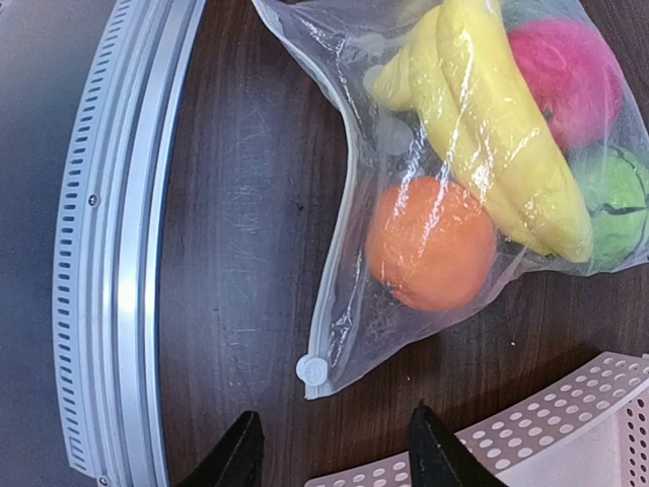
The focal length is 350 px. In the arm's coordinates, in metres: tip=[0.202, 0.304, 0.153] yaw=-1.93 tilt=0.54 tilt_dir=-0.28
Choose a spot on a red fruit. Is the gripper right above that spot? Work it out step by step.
Red fruit: at (569, 66)
Going straight down, the gripper lands at: (344, 344)
Gap right in the image ≈ 0.122 m
Gap up in the image ≈ 0.144 m
Image right, in the arm's axes = (cos(yaw), sin(yaw)) = (cos(-1.93), sin(-1.93)) = (-0.352, -0.936)
Image up, in the arm's axes = (-sin(yaw), cos(yaw)) = (0.936, -0.352)
Move = gap right × image right + gap up × image up = 0.122 × (-0.352, -0.936) + 0.144 × (0.936, -0.352) = (0.092, -0.165) m
Target = tip + move = (0.202, 0.304) + (0.092, -0.165) = (0.294, 0.139) m
Length of the move = √(0.092² + (-0.165)²) = 0.189 m
Lined up (within 0.02 m)? 0.189 ≥ 0.02, so no
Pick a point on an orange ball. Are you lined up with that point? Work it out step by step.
Orange ball: at (431, 238)
Going straight down, the gripper lands at: (344, 344)
Gap right in the image ≈ 0.045 m
Gap up in the image ≈ 0.063 m
Image right, in the arm's axes = (cos(yaw), sin(yaw)) = (cos(-1.93), sin(-1.93)) = (-0.352, -0.936)
Image up, in the arm's axes = (-sin(yaw), cos(yaw)) = (0.936, -0.352)
Move = gap right × image right + gap up × image up = 0.045 × (-0.352, -0.936) + 0.063 × (0.936, -0.352) = (0.043, -0.064) m
Target = tip + move = (0.202, 0.304) + (0.043, -0.064) = (0.245, 0.240) m
Length of the move = √(0.043² + (-0.064)²) = 0.077 m
Lined up (within 0.02 m)? 0.077 ≥ 0.02, so no
